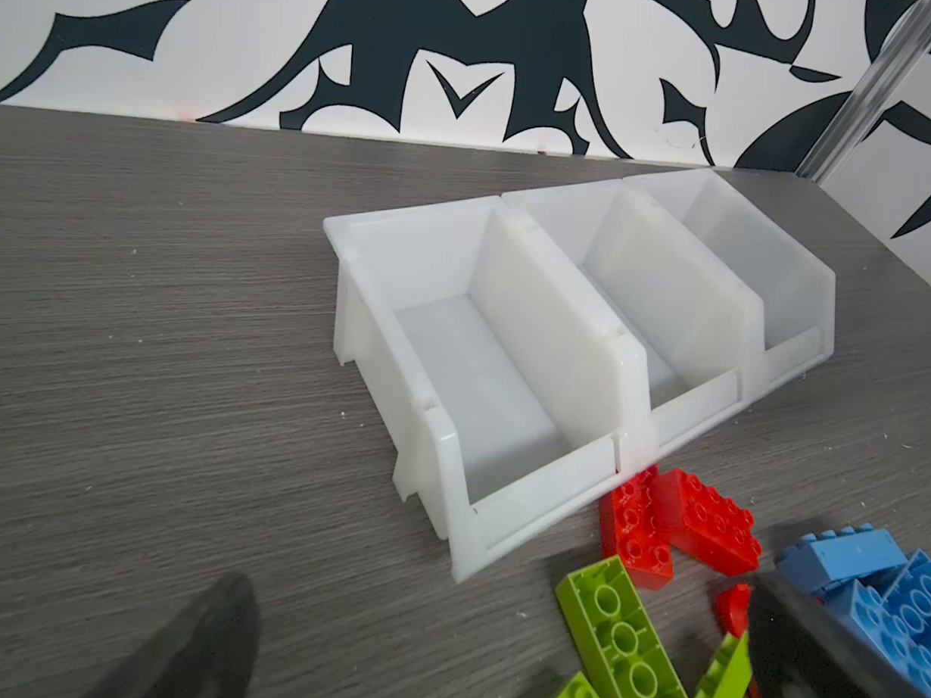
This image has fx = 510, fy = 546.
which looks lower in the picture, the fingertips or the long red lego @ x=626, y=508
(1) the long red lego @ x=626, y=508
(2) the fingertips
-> 2
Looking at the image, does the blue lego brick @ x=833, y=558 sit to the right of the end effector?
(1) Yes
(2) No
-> 1
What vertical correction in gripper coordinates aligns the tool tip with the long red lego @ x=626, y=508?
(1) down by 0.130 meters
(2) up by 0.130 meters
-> 1
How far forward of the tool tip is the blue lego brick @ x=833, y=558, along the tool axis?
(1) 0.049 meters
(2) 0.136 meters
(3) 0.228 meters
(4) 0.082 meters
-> 2
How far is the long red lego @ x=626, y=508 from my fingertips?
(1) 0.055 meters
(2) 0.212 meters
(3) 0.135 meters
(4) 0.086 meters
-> 2
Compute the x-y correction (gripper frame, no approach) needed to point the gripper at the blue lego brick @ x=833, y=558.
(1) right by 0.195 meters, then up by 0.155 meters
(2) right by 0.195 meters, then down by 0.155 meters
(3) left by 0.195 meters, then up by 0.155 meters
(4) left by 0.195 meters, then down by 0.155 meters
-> 2
